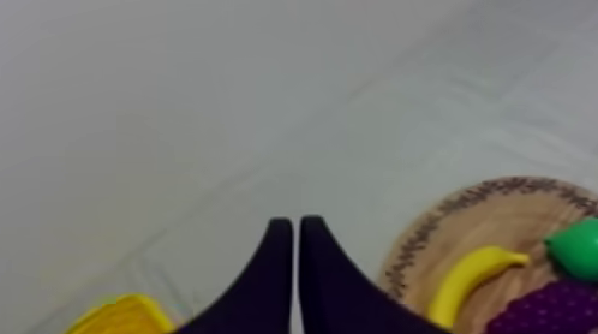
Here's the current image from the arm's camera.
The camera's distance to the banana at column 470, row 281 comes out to 45.7 centimeters.
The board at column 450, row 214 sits 54.8 centimeters from the camera.
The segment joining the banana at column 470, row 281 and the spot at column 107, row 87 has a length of 49.1 centimeters.
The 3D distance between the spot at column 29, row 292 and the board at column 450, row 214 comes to 60.9 centimeters.
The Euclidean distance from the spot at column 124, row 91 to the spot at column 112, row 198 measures 15.6 centimeters.
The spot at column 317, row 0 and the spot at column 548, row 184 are 42.0 centimeters apart.
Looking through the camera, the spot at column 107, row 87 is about 55.5 centimeters away.
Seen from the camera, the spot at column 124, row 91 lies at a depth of 57.0 centimeters.
